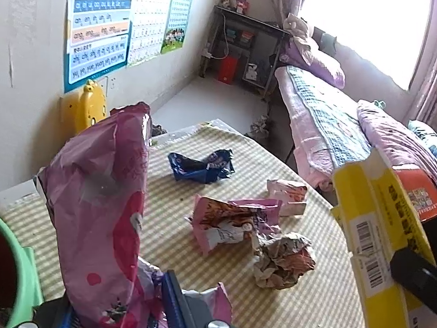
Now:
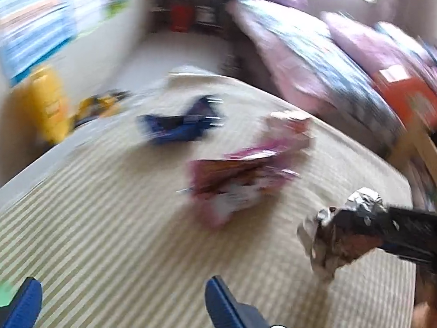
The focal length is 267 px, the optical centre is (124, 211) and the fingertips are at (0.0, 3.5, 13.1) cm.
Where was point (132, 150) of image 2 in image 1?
[154, 178]
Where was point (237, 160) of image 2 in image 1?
[233, 205]
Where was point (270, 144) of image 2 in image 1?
[264, 200]
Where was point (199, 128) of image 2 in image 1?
[216, 176]
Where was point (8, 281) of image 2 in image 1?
[32, 247]
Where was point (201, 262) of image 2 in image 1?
[185, 274]
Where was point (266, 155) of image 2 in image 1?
[258, 208]
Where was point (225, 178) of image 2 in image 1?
[221, 217]
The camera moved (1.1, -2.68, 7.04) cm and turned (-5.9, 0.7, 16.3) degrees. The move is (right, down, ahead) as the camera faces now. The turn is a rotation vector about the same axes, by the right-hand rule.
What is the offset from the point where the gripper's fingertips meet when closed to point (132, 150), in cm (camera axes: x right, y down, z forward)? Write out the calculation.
Match in image 1: (154, 178)
Lens distortion: small
Without the rotation = (154, 178) rotated by (5.9, -0.7, -16.3) degrees = (137, 143)
Parallax in y = 143 − 150 = -7 px, too small to triangulate
Depth by eye ≈ 33.3 cm
Right of the camera = (x − centre x) × depth ÷ focal length = (132 − 124) × 33.3 ÷ 267 = 1.0 cm
Down from the camera = (y − centre y) × depth ÷ focal length = (150 − 211) × 33.3 ÷ 267 = -7.6 cm
Offset = (right, down, depth) − fingertips = (1.0, -7.6, 33.3) − (0.0, 3.5, 13.1) = (1.0, -11.1, 20.2) cm
Would the fingertips close on that exact spot? no
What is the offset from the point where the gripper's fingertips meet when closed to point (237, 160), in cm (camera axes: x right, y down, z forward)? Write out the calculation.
Match in image 1: (233, 205)
Lens distortion: significant, but it mostly cancels in the depth
Without the rotation = (233, 205) rotated by (5.9, -0.7, -16.3) degrees = (221, 148)
Parallax in x = 221 − 237 = -16 px
Pixels from centre = 221 − 124 = 97 px
Depth = (focal length × move right − pixels from centre × move ahead) ÷ parallax = (267 × 1.1 − 97 × 7.04) ÷ (-16) = (293.7 − 682.88) ÷ (-16) = -389.18 ÷ (-16) = 24.3 cm
Right of the camera ≈ 11.1 cm
Down from the camera ≈ -5.0 cm
Offset = (right, down, depth) − fingertips = (11.1, -5.0, 24.3) − (0.0, 3.5, 13.1) = (11.1, -8.5, 11.2) cm
Would the fingertips close on that exact spot? no
